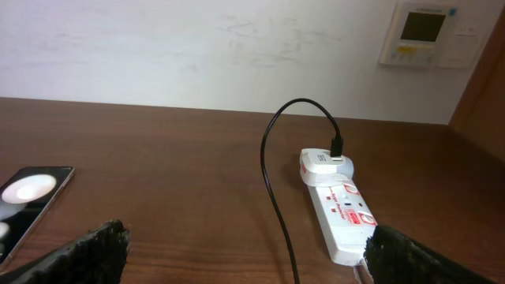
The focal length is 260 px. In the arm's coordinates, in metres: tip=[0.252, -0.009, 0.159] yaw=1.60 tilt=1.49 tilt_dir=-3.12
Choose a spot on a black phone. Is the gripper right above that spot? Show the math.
Black phone: pixel (30, 189)
Where the gripper would land: below the picture
Gap right in the picture ≈ -0.275 m
Gap up in the picture ≈ 0.189 m
Picture right, in the arm's axes = (cos(yaw), sin(yaw)) = (cos(1.60), sin(1.60)) = (-0.029, 1.000)
Picture up, in the arm's axes = (-sin(yaw), cos(yaw)) = (-1.000, -0.029)
Move = gap right · picture right + gap up · picture up = -0.275 · (-0.029, 1.000) + 0.189 · (-1.000, -0.029) = (-0.181, -0.280) m
Goal = tip + move = (0.252, -0.009) + (-0.181, -0.280) = (0.071, -0.289) m
Length of the move = √((-0.181)² + (-0.280)²) = 0.333 m
Lined up (within 0.02 m)? 0.333 ≥ 0.02, so no
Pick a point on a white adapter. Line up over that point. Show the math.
White adapter: pixel (348, 223)
Where the gripper would land: below the picture
Gap right in the picture ≈ 0.123 m
Gap up in the picture ≈ 0.146 m
Picture right, in the arm's axes = (cos(yaw), sin(yaw)) = (cos(1.60), sin(1.60)) = (-0.029, 1.000)
Picture up, in the arm's axes = (-sin(yaw), cos(yaw)) = (-1.000, -0.029)
Move = gap right · picture right + gap up · picture up = 0.123 · (-0.029, 1.000) + 0.146 · (-1.000, -0.029) = (-0.150, 0.119) m
Goal = tip + move = (0.252, -0.009) + (-0.150, 0.119) = (0.102, 0.110) m
Length of the move = √((-0.150)² + 0.119²) = 0.191 m
Lined up before the move (within 0.02 m)? 0.191 ≥ 0.02, so no
